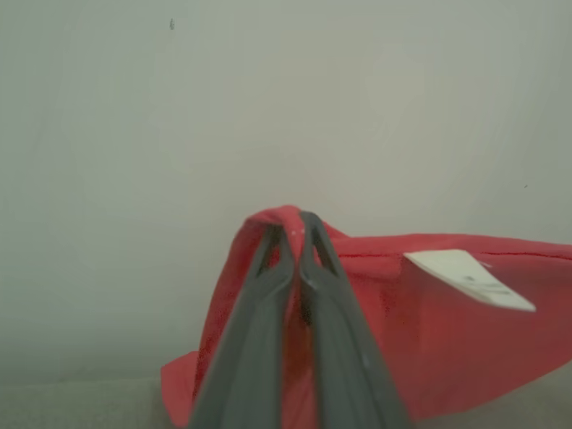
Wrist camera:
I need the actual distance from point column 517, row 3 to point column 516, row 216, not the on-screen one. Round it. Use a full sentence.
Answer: Measured point to point, point column 517, row 3 and point column 516, row 216 are 32 cm apart.
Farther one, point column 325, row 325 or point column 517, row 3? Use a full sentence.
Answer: Seen from the camera, of point column 325, row 325 and point column 517, row 3 the further one is point column 517, row 3.
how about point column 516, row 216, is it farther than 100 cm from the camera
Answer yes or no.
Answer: No
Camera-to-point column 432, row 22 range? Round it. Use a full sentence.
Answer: From the viewpoint of this photo, point column 432, row 22 is 38 cm away.
